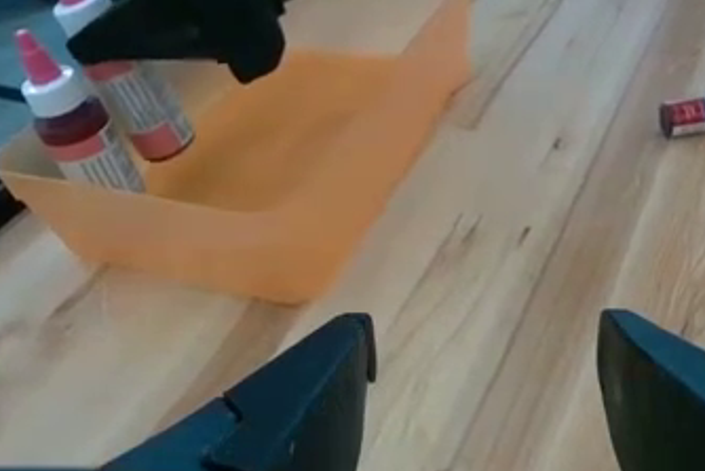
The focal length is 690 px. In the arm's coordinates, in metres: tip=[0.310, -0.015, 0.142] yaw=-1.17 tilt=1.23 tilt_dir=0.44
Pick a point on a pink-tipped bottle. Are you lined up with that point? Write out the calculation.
Pink-tipped bottle: pixel (74, 132)
Spot straight below the gripper: below the picture
Error right in the picture ≈ -0.194 m
Error up in the picture ≈ 0.220 m
Picture right, in the arm's axes = (cos(yaw), sin(yaw)) = (cos(-1.17), sin(-1.17)) = (0.390, -0.921)
Picture up, in the arm's axes = (-sin(yaw), cos(yaw)) = (0.921, 0.390)
Move = error right × picture right + error up × picture up = -0.194 × (0.390, -0.921) + 0.220 × (0.921, 0.390) = (0.127, 0.264) m
Target = tip + move = (0.310, -0.015) + (0.127, 0.264) = (0.437, 0.249) m
Length of the move = √(0.127² + 0.264²) = 0.293 m
Lined up (within 0.02 m)? 0.293 ≥ 0.02, so no
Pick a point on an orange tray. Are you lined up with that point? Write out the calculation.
Orange tray: pixel (248, 220)
Spot straight below the gripper: below the picture
Error right in the picture ≈ -0.094 m
Error up in the picture ≈ 0.150 m
Picture right, in the arm's axes = (cos(yaw), sin(yaw)) = (cos(-1.17), sin(-1.17)) = (0.390, -0.921)
Picture up, in the arm's axes = (-sin(yaw), cos(yaw)) = (0.921, 0.390)
Move = error right × picture right + error up × picture up = -0.094 × (0.390, -0.921) + 0.150 × (0.921, 0.390) = (0.101, 0.145) m
Target = tip + move = (0.310, -0.015) + (0.101, 0.145) = (0.411, 0.130) m
Length of the move = √(0.101² + 0.145²) = 0.177 m
Lined up (within 0.02 m)? 0.177 ≥ 0.02, so no
